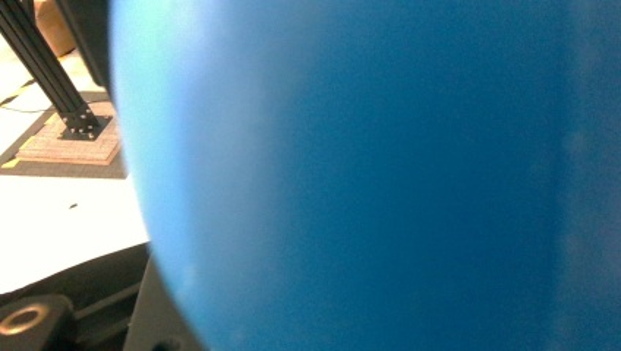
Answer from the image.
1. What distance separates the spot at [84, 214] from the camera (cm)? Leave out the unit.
119
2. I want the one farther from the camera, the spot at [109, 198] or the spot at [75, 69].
spot at [75, 69]
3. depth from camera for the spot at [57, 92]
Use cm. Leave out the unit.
141
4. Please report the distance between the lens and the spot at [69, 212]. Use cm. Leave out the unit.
119
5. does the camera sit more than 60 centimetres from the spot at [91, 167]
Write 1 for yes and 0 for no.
1
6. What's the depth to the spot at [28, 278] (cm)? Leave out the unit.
102
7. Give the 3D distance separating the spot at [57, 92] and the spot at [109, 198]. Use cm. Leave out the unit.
59
